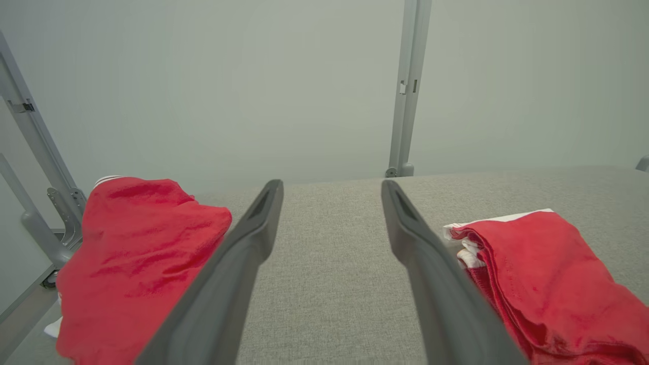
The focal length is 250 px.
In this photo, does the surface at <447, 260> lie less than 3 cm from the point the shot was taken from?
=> No
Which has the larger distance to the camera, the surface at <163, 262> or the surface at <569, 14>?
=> The surface at <569, 14>
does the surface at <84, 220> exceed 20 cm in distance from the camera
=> Yes
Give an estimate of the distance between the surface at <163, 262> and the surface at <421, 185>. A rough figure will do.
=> 40 cm
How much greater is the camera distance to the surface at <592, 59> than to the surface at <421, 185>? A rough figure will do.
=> 24 cm
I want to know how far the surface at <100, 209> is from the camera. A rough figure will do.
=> 29 cm
